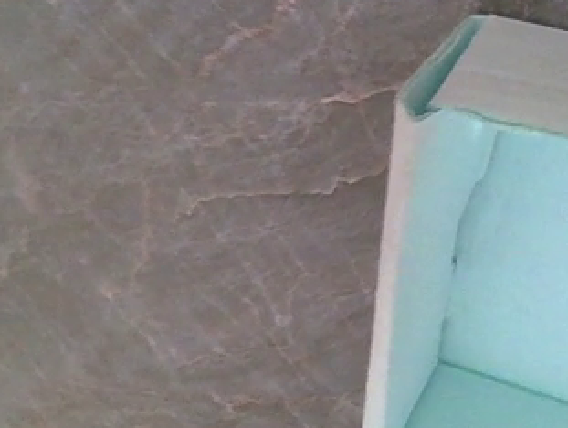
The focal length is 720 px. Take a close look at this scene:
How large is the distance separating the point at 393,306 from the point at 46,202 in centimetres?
14.9

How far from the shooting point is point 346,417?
0.236 meters

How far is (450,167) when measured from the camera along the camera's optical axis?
137mm

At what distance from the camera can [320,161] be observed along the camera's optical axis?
18.3 centimetres

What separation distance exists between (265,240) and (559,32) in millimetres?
103

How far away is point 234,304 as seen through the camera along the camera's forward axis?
9.08 inches

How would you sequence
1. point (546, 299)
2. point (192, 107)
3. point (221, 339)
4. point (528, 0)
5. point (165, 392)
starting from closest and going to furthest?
point (528, 0)
point (546, 299)
point (192, 107)
point (221, 339)
point (165, 392)

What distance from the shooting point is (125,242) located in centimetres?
23.9

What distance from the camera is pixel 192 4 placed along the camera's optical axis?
17.6 centimetres

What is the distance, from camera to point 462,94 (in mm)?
114

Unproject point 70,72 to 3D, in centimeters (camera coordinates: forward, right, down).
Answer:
(20.8, -5.8, -3.9)

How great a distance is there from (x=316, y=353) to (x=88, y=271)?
87 millimetres

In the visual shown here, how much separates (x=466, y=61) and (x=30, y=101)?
145 mm

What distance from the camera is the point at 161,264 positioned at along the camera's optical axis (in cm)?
23.7

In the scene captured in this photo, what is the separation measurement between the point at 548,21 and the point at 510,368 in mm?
97

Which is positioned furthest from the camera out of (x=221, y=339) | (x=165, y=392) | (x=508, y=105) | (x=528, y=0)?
(x=165, y=392)

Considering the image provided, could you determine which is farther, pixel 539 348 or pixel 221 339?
pixel 221 339

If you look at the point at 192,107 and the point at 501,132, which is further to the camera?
the point at 192,107

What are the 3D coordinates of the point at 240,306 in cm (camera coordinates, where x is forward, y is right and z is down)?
(23.0, -1.3, 2.9)

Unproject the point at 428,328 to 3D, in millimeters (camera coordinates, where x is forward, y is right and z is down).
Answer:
(173, 35, 28)

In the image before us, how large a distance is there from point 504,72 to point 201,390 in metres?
0.185

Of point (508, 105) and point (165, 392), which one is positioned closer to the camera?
point (508, 105)

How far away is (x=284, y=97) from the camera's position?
0.583ft
